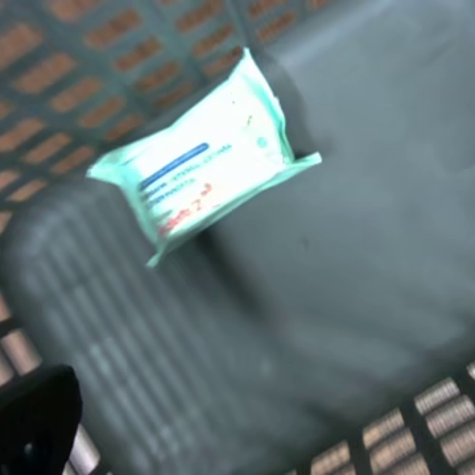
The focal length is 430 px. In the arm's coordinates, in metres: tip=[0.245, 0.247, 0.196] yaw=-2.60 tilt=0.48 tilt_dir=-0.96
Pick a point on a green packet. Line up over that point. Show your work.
Green packet: pixel (197, 169)
Going straight down, the gripper lands at: (305, 298)
Gap right in the picture ~ -0.062 m
Gap up in the picture ~ 0.077 m
Picture right, in the arm's axes = (cos(yaw), sin(yaw)) = (cos(-2.60), sin(-2.60)) = (-0.857, -0.516)
Picture up, in the arm's axes = (-sin(yaw), cos(yaw)) = (0.516, -0.857)
Move = gap right * picture right + gap up * picture up = -0.062 * (-0.857, -0.516) + 0.077 * (0.516, -0.857) = (0.093, -0.034) m
Goal = tip + move = (0.245, 0.247) + (0.093, -0.034) = (0.338, 0.213) m
Distance to move = sqrt(0.093**2 + (-0.034)**2) = 0.099 m
Lined up already (within 0.02 m)? 0.099 >= 0.02, so no
